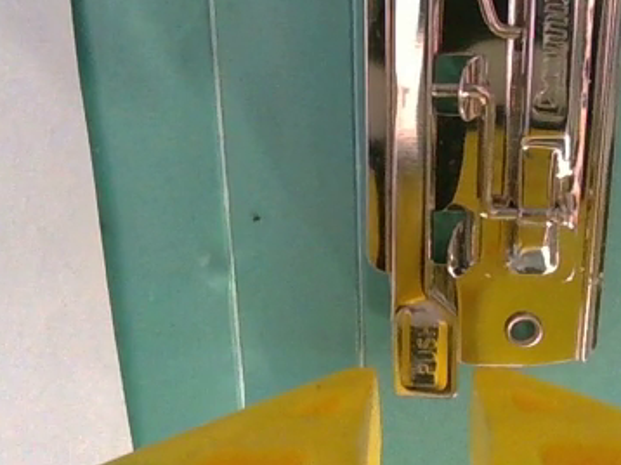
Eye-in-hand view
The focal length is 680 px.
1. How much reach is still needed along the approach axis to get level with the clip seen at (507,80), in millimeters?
10 mm
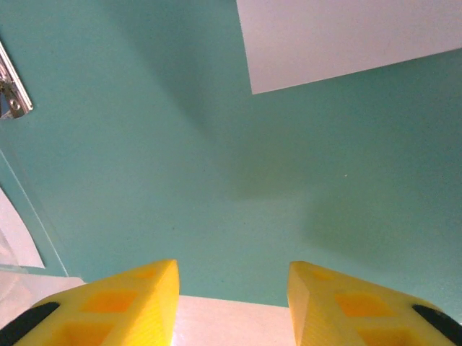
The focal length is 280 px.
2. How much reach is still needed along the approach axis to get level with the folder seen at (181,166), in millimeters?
34 mm
